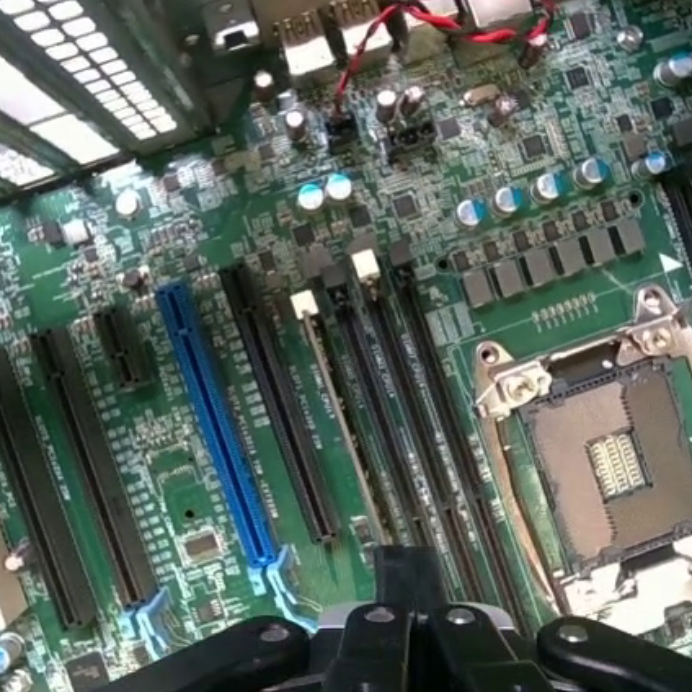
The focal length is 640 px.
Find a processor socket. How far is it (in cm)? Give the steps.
Position in the image: (617, 467)
Endpoints: (576, 345), (666, 615)
Size in pixels = sqrt((666 - 576)**2 + (615 - 345)**2) = 285 px
Physical size ~ 8.8 cm
Distance = focal length * physical size / size in pixels = 640 * 8.8 / 285 = 19.8 cm
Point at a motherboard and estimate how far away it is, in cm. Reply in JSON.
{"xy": [242, 206], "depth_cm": 20.5}
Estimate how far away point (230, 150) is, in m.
0.205
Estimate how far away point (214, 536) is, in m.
0.205
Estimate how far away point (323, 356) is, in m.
0.203
